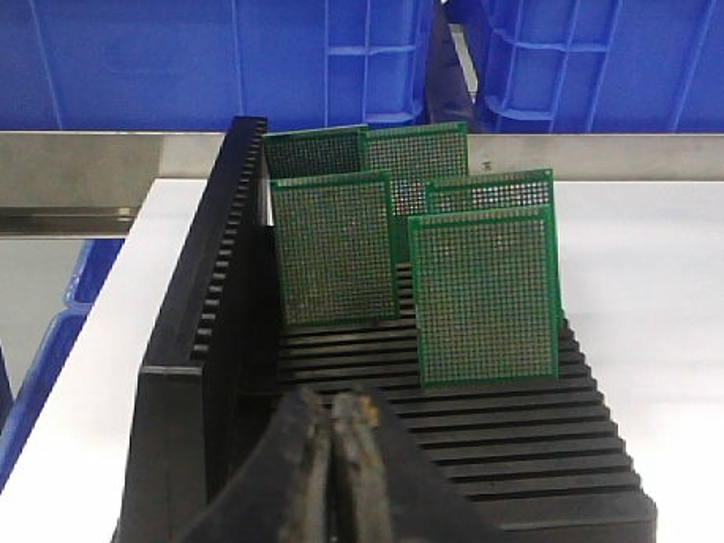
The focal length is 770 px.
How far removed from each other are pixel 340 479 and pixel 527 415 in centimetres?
22.6

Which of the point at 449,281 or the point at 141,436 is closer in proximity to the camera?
the point at 141,436

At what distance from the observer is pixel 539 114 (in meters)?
0.598

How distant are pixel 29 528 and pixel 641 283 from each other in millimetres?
363

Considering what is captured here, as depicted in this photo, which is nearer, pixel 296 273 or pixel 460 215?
pixel 460 215

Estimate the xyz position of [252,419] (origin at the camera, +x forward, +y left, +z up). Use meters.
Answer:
(0.332, 0.047, -0.064)

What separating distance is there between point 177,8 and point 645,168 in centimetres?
37.3

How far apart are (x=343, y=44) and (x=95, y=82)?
0.606 feet

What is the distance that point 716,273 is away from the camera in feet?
1.629

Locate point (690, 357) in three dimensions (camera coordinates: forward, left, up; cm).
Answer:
(41.9, -17.2, -4.5)

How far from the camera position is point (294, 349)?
373mm

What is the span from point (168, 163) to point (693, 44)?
0.395 m

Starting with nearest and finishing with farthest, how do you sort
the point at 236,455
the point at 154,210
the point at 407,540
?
the point at 407,540, the point at 236,455, the point at 154,210

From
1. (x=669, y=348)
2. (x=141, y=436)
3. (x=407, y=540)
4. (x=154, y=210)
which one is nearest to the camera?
(x=407, y=540)

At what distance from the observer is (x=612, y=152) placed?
0.609m

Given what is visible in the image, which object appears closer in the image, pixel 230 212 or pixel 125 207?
pixel 230 212

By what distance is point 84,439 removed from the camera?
350 millimetres

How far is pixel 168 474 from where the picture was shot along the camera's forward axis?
0.260m

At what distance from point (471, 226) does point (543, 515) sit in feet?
0.393

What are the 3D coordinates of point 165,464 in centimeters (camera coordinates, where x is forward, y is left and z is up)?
(25.8, 6.6, -6.5)

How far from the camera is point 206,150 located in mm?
592

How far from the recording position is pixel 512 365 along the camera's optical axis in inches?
13.53

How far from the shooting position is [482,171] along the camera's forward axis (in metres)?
0.614
